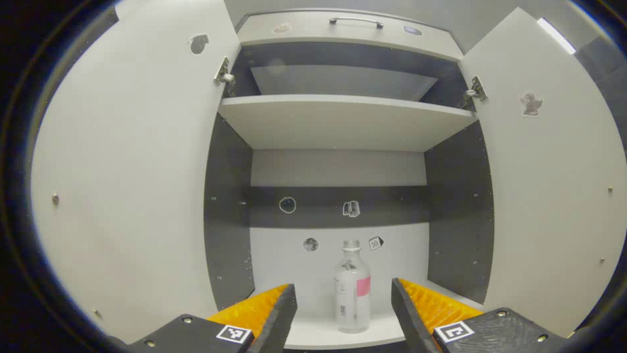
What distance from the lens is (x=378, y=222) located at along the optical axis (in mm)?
540

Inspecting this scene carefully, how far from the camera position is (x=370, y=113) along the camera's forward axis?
36.6 centimetres

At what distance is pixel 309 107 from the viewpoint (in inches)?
13.99

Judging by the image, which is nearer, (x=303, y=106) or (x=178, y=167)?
(x=178, y=167)

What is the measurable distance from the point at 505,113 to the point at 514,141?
6.1 centimetres

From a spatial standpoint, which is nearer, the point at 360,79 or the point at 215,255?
the point at 215,255

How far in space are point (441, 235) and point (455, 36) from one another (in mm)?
623

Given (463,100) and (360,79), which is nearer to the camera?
(463,100)

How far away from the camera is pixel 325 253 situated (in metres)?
0.522

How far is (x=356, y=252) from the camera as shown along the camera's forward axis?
32.4cm

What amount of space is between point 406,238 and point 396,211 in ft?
0.313

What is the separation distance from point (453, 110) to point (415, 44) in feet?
0.631

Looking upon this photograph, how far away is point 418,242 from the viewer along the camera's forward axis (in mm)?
527

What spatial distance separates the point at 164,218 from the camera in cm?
18.9

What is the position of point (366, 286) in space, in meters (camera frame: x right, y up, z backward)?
(0.082, -0.207, -0.298)

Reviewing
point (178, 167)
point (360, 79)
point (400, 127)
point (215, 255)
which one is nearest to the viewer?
point (178, 167)

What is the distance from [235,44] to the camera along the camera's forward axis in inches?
12.46

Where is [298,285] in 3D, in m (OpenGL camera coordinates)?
(-0.048, -0.330, -0.500)

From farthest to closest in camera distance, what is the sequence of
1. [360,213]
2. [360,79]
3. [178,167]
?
[360,213] → [360,79] → [178,167]

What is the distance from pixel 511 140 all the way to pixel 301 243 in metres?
0.536

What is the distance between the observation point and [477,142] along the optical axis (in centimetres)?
33.2

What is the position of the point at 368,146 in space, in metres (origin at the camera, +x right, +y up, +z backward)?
(0.146, 0.091, -0.552)

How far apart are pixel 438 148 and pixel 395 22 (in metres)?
0.402
